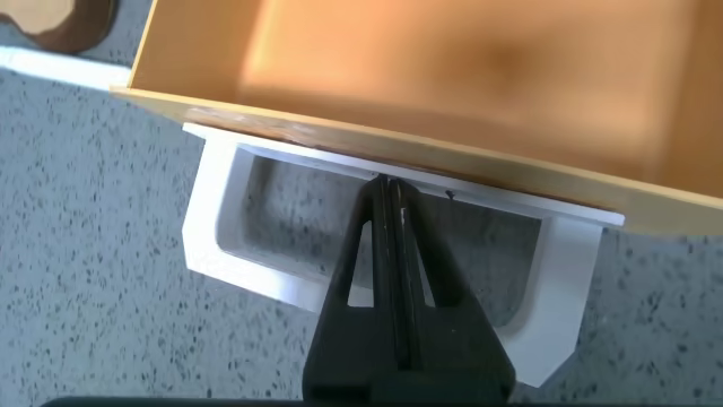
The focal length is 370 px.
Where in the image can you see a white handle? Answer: (243, 266)
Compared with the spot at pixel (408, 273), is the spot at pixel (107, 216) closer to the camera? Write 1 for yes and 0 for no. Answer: 0
